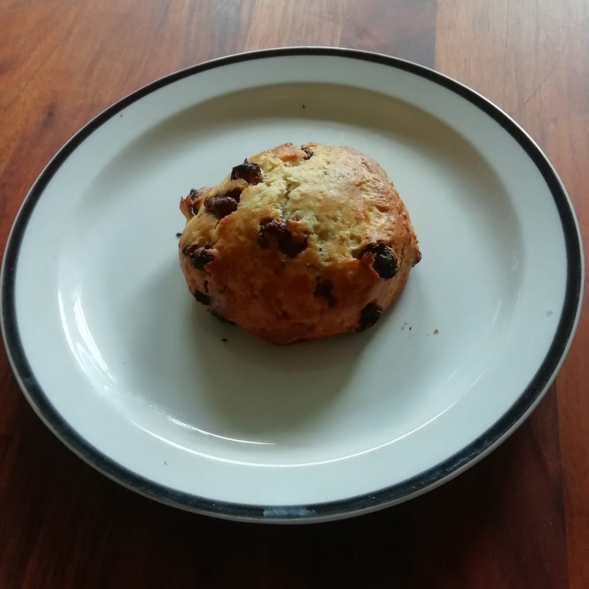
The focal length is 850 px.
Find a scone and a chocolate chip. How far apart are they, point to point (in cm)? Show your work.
Scone: at (299, 244), depth ≈ 28.8 cm
Chocolate chip: at (280, 237), depth ≈ 28.9 cm
Offset in the image plane ≈ 0.7 cm
Depth offset = 28.9 - 28.8 = 0.1 cm
Total distance = sqrt(offset in the image plane^2 + depth offset^2) = sqrt(0.7^2 + 0.1^2) = 0.7 cm
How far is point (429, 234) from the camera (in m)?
0.332
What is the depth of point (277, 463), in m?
0.280
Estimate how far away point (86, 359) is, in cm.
30.8
